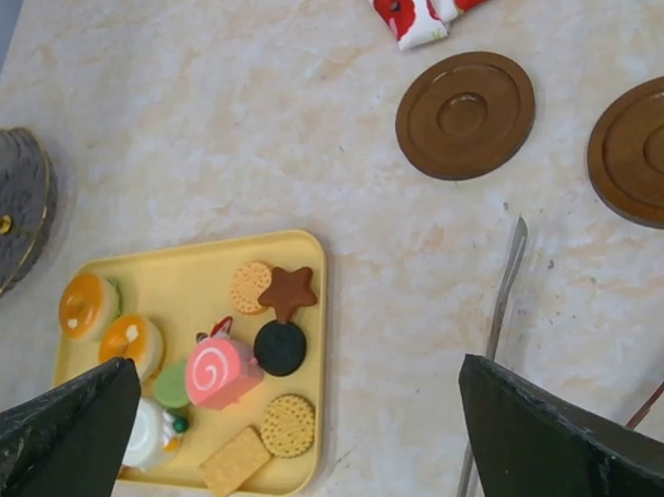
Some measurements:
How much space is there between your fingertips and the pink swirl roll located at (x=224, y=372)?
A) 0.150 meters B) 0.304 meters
B) 0.304 meters
